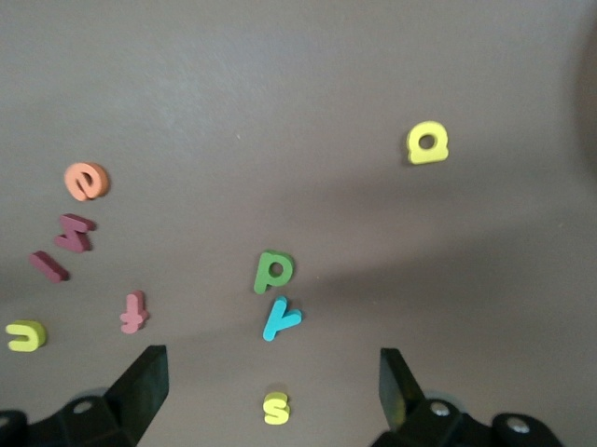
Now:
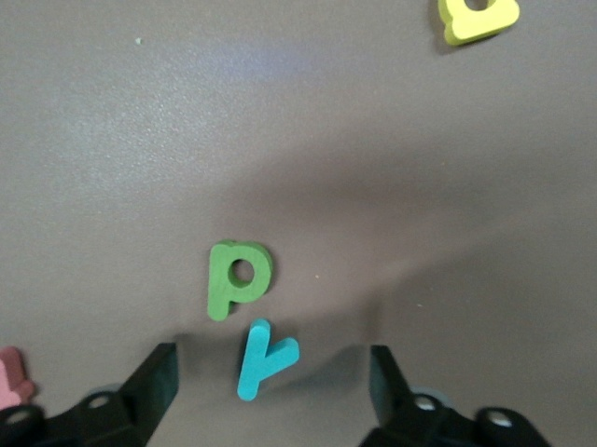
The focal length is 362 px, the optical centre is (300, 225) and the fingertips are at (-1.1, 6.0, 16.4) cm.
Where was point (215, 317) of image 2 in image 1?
[258, 291]
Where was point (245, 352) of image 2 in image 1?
[270, 314]
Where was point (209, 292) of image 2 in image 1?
[256, 277]
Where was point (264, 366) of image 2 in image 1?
[280, 323]
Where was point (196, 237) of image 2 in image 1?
[252, 246]
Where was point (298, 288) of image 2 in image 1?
[306, 281]
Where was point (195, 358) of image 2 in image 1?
[241, 312]
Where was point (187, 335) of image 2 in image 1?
[239, 299]
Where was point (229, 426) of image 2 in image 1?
[255, 354]
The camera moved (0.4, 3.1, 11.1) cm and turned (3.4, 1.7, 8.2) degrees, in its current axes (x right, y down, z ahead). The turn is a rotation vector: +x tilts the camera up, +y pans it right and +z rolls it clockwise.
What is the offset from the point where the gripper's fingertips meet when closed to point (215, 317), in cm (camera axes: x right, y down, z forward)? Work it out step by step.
Same point in image 1: (258, 291)
Lens distortion: small
Without the rotation = (258, 291) rotated by (-3.4, -1.7, -8.2) degrees = (258, 320)
Parallax in x = 258 − 215 = 43 px
Pixels from centre = 258 − 300 = -42 px
Depth = (focal length × move right − pixels from centre × move ahead) / parallax = (362 × 0.4 − (-42) × 11.1) / 43 = (144.8 − (-466.2)) / 43 = 611 / 43 = 14.2 cm
Right of the camera = (x − centre x) × depth / focal length = (215 − 300) × 14.2 / 362 = -3.3 cm
Down from the camera = (y − centre y) × depth / focal length = (317 − 225) × 14.2 / 362 = 3.6 cm
Offset = (right, down, depth) − fingertips = (-3.3, 3.6, 14.2) − (-1.1, 6.0, 16.4) = (-2.2, -2.4, -2.2) cm
Between the fingers? no
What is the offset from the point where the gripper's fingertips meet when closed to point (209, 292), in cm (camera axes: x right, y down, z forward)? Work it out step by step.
Same point in image 1: (256, 277)
Lens distortion: small
Without the rotation = (256, 277) rotated by (-3.4, -1.7, -8.2) degrees = (254, 306)
Parallax in x = 254 − 209 = 45 px
Pixels from centre = 254 − 300 = -46 px
Depth = (focal length × move right − pixels from centre × move ahead) / parallax = (362 × 0.4 − (-46) × 11.1) / 45 = (144.8 − (-510.6)) / 45 = 655.4 / 45 = 14.6 cm
Right of the camera = (x − centre x) × depth / focal length = (209 − 300) × 14.6 / 362 = -3.7 cm
Down from the camera = (y − centre y) × depth / focal length = (292 − 225) × 14.6 / 362 = 2.7 cm
Offset = (right, down, depth) − fingertips = (-3.7, 2.7, 14.6) − (-1.1, 6.0, 16.4) = (-2.6, -3.3, -1.8) cm
Between the fingers? no
